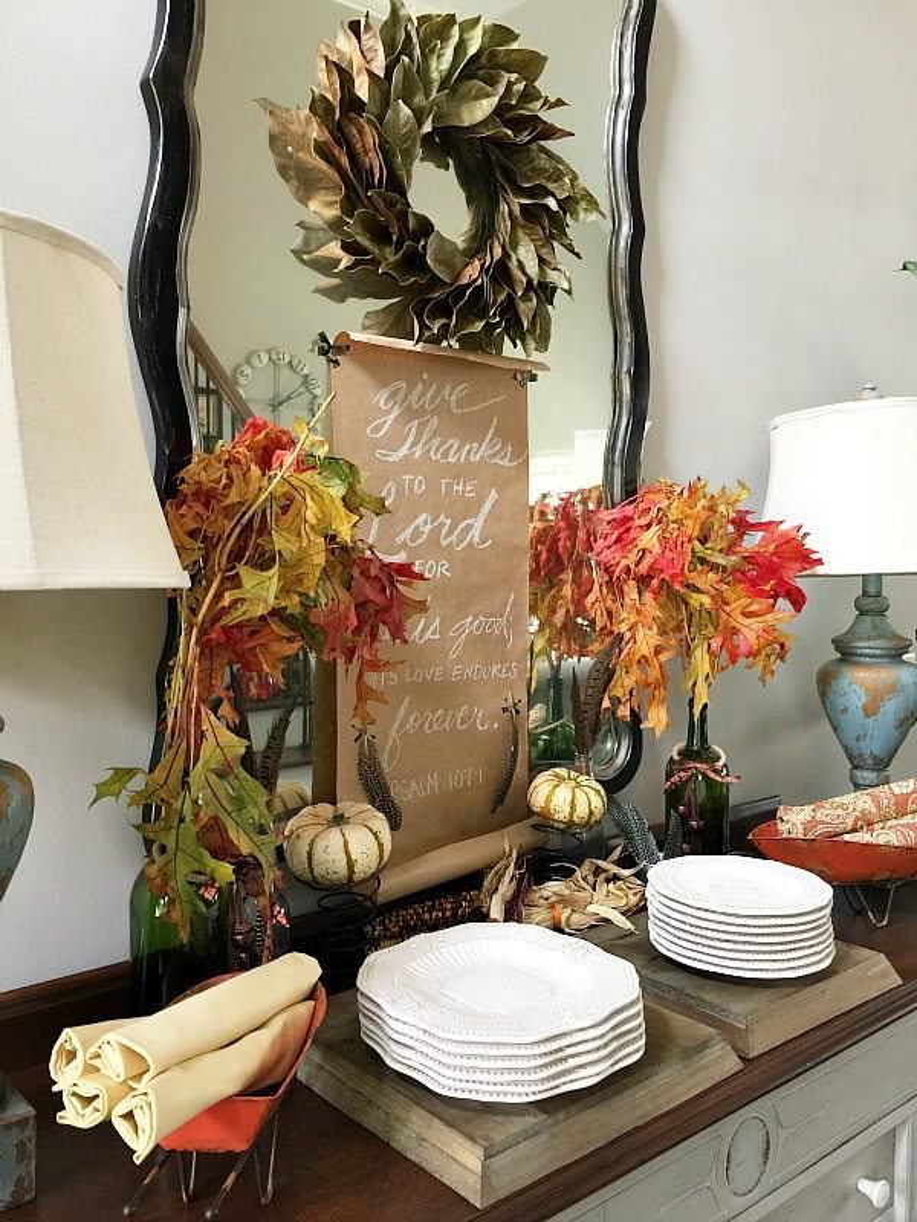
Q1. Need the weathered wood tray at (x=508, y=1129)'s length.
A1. 1.3 ft

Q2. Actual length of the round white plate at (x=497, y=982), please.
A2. 0.9 ft

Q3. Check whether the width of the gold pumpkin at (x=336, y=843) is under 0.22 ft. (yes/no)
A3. No

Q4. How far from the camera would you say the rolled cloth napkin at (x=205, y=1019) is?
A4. 4.3 ft

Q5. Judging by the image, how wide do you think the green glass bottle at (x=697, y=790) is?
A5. 0.3 ft

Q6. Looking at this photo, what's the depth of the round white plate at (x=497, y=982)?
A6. 5.0 ft

